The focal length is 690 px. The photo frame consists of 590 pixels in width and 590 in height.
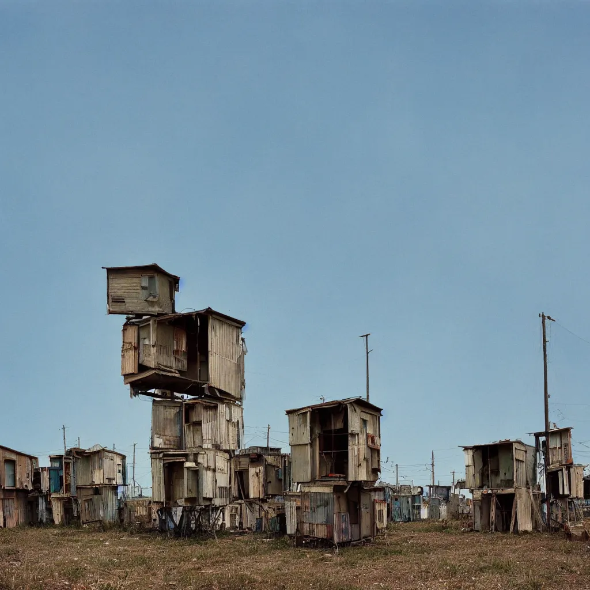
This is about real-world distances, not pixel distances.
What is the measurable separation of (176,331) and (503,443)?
74.1ft

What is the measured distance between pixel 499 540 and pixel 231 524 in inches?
816

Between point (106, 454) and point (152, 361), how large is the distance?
1373cm

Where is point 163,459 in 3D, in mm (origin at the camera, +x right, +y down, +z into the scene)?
(-7600, 9538, 40094)

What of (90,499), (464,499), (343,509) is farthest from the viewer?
(464,499)

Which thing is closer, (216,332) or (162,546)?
(162,546)

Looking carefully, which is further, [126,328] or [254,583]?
[126,328]

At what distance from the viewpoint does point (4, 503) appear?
1983 inches

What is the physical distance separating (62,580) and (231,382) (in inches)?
967

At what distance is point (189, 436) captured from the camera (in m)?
43.6

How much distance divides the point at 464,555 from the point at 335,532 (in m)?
5.87

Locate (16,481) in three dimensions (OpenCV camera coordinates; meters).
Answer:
(-20.92, 14.07, 52.03)

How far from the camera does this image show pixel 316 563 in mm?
26812

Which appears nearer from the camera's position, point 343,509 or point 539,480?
point 343,509

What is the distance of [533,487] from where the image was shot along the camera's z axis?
45250mm

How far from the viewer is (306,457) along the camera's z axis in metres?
33.3

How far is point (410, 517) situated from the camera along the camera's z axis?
67.4 meters

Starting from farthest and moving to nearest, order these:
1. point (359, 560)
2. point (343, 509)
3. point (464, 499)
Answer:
point (464, 499) → point (343, 509) → point (359, 560)

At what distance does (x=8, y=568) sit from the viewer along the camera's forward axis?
23812 mm

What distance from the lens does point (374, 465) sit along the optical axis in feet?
111

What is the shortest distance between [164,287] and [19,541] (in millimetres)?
16759

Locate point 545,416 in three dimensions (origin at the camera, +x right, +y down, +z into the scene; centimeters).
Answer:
(1639, 796, 4516)

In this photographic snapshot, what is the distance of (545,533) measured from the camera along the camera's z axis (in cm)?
3959
